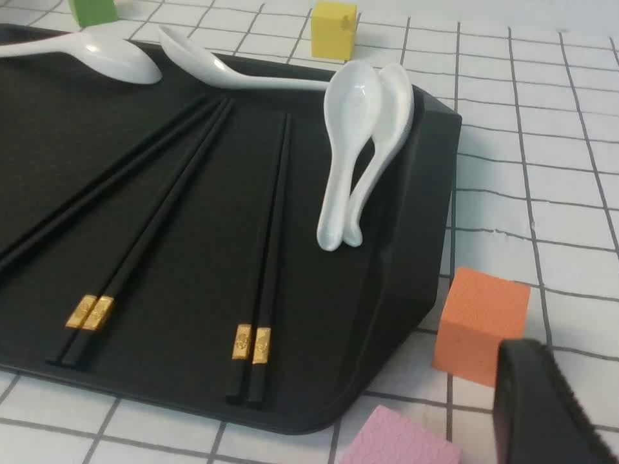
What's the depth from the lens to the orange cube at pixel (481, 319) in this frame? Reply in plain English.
Measured from the camera, the orange cube at pixel (481, 319) is 26.5 centimetres away.

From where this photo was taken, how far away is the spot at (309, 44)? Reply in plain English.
The distance between the camera and the spot at (309, 44) comes out to 57.2 centimetres.

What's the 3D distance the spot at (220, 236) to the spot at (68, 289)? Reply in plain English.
The distance from the spot at (220, 236) to the spot at (68, 289) is 8.8 centimetres.

